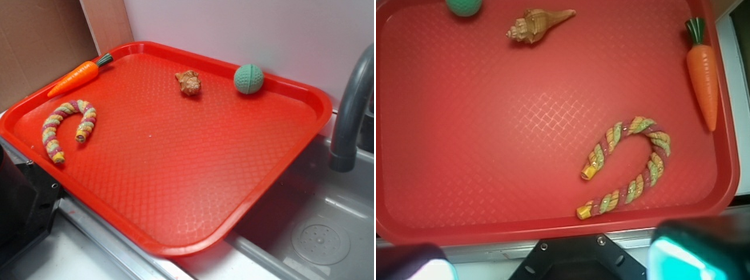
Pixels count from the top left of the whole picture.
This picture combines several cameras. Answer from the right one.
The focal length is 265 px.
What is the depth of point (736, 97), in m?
0.299
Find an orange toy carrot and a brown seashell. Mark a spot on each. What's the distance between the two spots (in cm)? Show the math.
Orange toy carrot: at (704, 78), depth ~ 28.0 cm
Brown seashell: at (534, 25), depth ~ 27.9 cm
Gap in the image plane ~ 19.3 cm
Depth gap = 28.0 - 27.9 = 0.1 cm
Distance = sqrt(gap in the image plane**2 + depth gap**2) = sqrt(19.3**2 + 0.1**2) = 19.3 cm
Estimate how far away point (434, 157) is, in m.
0.290
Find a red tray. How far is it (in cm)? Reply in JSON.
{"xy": [473, 130], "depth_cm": 29.2}
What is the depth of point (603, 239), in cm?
27.2
